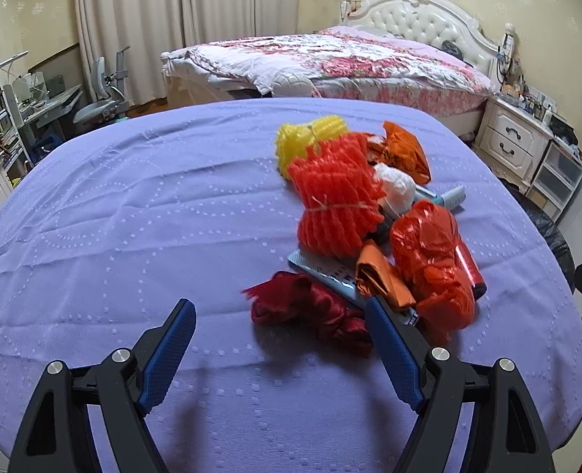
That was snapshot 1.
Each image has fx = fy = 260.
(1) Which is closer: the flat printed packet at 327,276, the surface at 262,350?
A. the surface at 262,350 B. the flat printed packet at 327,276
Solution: A
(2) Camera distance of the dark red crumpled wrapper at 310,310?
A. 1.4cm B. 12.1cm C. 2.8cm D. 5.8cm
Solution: B
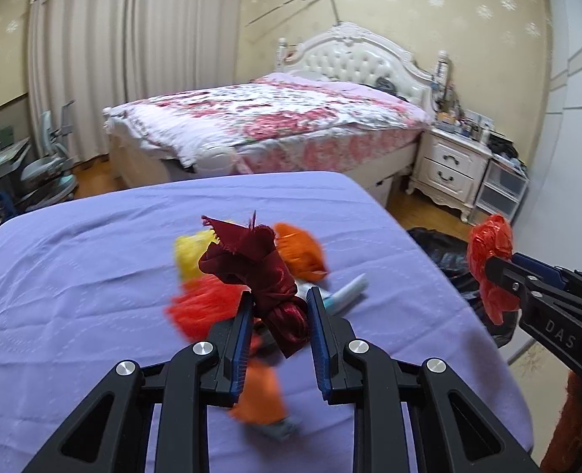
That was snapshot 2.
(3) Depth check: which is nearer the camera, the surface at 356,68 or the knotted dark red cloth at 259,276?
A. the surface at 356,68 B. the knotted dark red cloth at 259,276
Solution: B
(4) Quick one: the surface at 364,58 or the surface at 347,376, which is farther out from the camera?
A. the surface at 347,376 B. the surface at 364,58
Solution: B
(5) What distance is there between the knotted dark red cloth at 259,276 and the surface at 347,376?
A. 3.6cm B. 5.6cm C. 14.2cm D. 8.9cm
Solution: B
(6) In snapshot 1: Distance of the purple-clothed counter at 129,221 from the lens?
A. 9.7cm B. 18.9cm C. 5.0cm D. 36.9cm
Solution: B
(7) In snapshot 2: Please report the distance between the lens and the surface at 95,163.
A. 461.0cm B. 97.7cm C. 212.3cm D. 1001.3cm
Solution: C
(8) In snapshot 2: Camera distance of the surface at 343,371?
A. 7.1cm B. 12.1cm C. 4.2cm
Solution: A
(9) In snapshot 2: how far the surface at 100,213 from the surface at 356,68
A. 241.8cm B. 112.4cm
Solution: A
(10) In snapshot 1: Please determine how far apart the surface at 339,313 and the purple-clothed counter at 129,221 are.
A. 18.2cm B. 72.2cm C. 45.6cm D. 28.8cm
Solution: A
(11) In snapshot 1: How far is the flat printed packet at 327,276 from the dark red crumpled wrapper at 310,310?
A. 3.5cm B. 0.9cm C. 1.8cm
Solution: A
